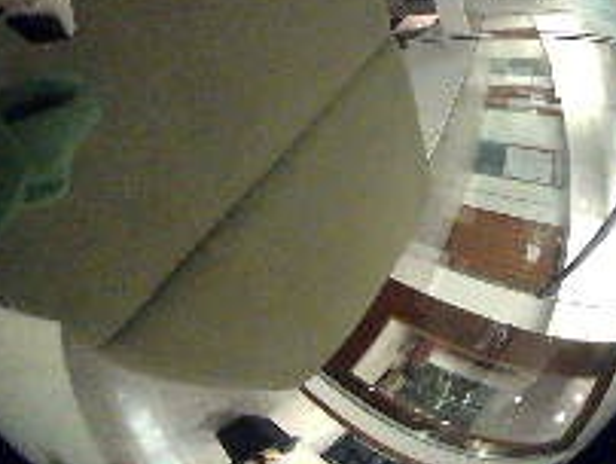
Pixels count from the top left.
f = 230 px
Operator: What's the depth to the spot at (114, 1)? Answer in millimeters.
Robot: Depth: 73mm.
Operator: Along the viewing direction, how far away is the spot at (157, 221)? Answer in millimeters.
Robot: 193mm.
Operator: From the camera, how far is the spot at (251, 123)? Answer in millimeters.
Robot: Looks like 214mm.
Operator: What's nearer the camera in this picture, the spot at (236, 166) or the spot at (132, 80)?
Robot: The spot at (132, 80) is nearer.
